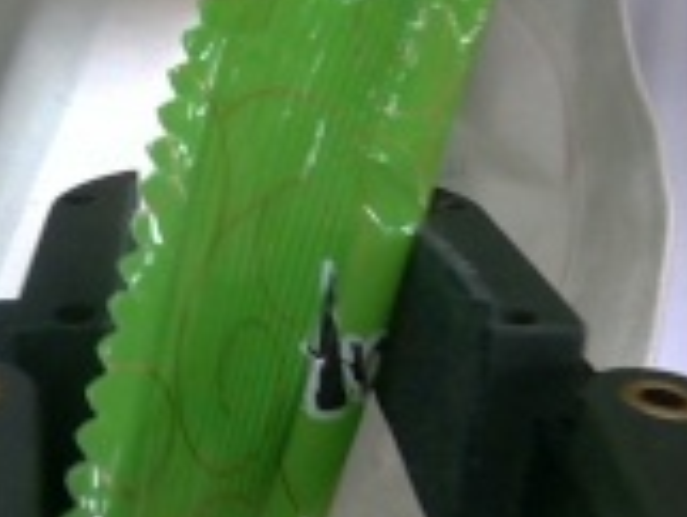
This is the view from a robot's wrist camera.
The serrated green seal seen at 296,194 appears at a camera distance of 85 mm.
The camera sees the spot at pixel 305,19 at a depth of 85 mm.
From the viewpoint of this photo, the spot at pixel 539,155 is 234 mm away.
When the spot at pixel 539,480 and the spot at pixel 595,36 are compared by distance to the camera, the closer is the spot at pixel 539,480.
